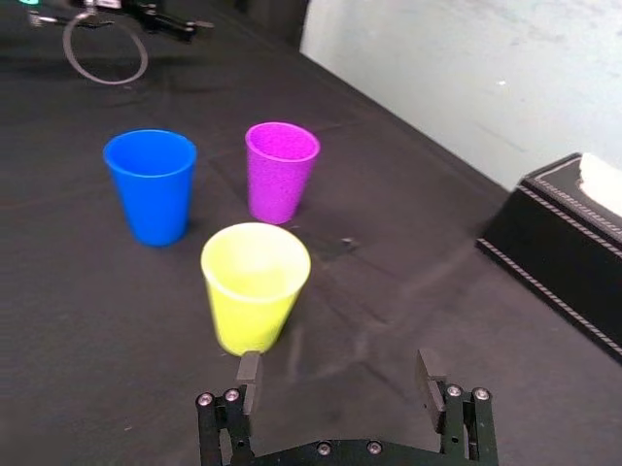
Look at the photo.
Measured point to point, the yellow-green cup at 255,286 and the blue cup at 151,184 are 10 centimeters apart.
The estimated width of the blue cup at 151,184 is 5 centimeters.
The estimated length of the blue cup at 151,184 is 9 centimeters.
